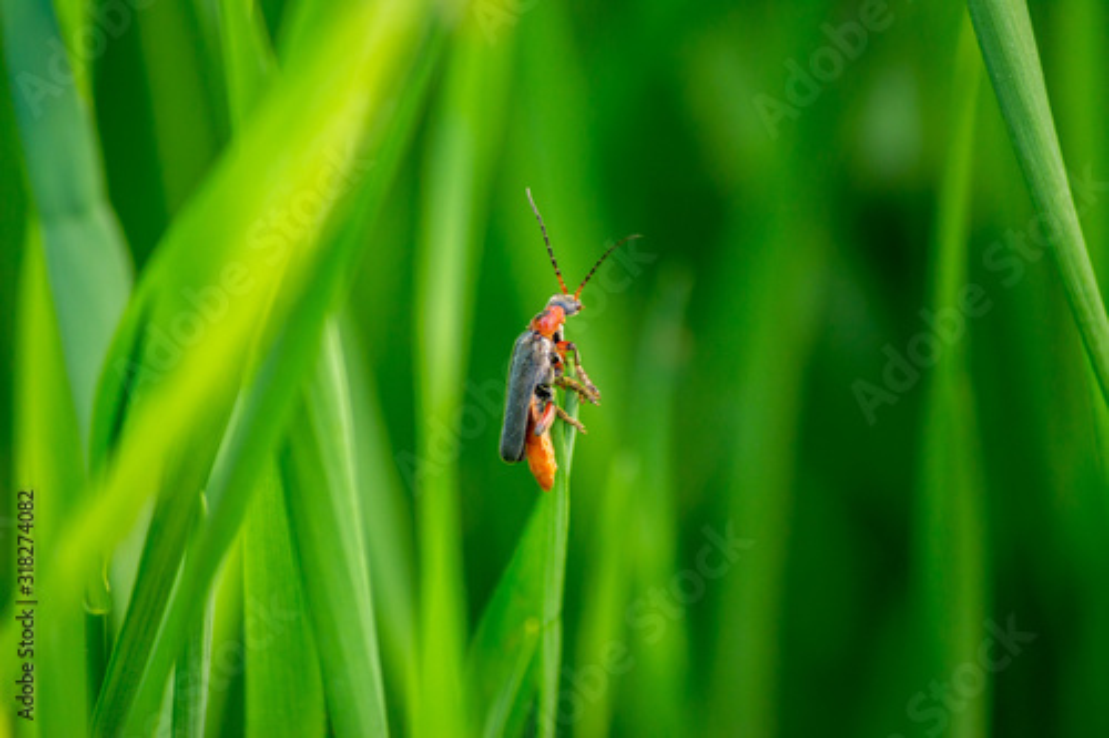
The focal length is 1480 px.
(1) From where this photo was taken, how far away is the surface at 324,588? Reply in plain English.
Solution: The surface at 324,588 has a depth from the camera of 7.1 cm.
(2) Looking at this photo, what's the depth of the soldier beetle? Reply in plain English.
Solution: Judging by eye, the soldier beetle is 9.8 cm from the camera.
(3) The surface at 285,238 and the surface at 482,342: how much farther off is the second one? Reply in plain English.
Solution: The depth offset of the surface at 482,342 relative to the surface at 285,238 is 4.1 cm.
(4) Compute the depth of the surface at 1016,535 in camera coordinates. Reply in plain English.
Solution: Looking through the camera, the surface at 1016,535 is about 9.9 cm away.
(5) If you measured straight from the soldier beetle seen at 544,375 to the surface at 1016,535 with a ruler, what would you get? Reply in plain English.
Solution: The surface at 1016,535 lies at a distance from the soldier beetle seen at 544,375 of about 3.3 cm.
(6) How long would a straight line from the surface at 324,588 to the surface at 285,238 be? Reply in plain English.
Solution: The distance separating the surface at 324,588 and the surface at 285,238 is roughly 1.8 cm.
